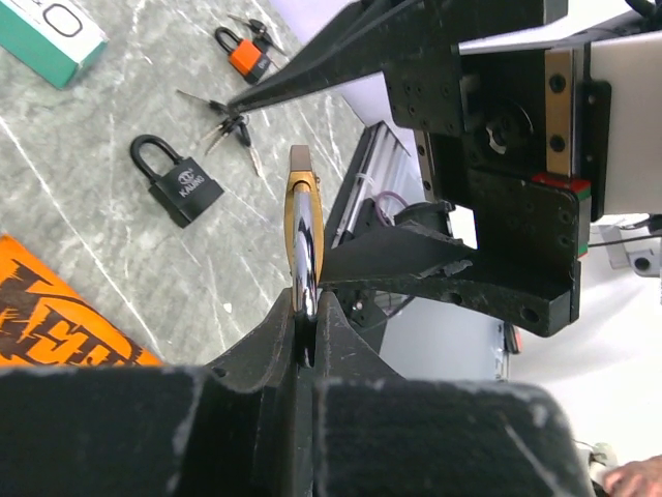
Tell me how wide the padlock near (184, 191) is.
It's about 0.048 m across.

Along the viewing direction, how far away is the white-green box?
Roughly 0.301 m from the viewpoint.

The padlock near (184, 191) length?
Roughly 0.087 m.

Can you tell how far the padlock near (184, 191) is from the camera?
Estimated at 0.371 m.

